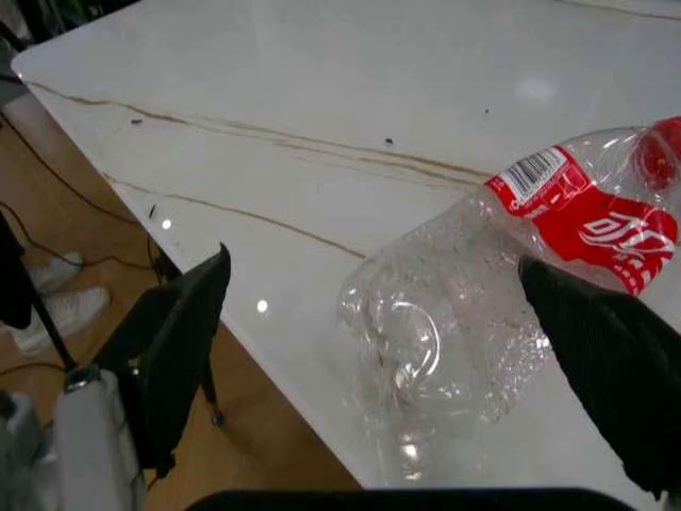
<question>Tell me the distance between the camera and the bottle near (500, 289). Round it.</question>
<answer>19 centimetres</answer>
<question>Tell me the distance between the camera and the spot at pixel (532, 138). Round it.</question>
<answer>26 centimetres</answer>
<question>Tell me the distance between the camera and the spot at pixel (499, 396). Round it.</question>
<answer>16 centimetres</answer>
<question>Tell me the distance between the camera and the spot at pixel (132, 48). Round it.</question>
<answer>41 centimetres</answer>
<question>Tell me the distance between the camera and the spot at pixel (260, 197). Round it.</question>
<answer>25 centimetres</answer>
<question>Tell me the distance between the camera and the spot at pixel (40, 166). Round it.</question>
<answer>163 centimetres</answer>
<question>Looking at this photo, what's the depth of the spot at pixel (517, 245)? Round it.</question>
<answer>19 centimetres</answer>
<question>Depth reading at the spot at pixel (52, 229)? Round it.</question>
<answer>138 centimetres</answer>
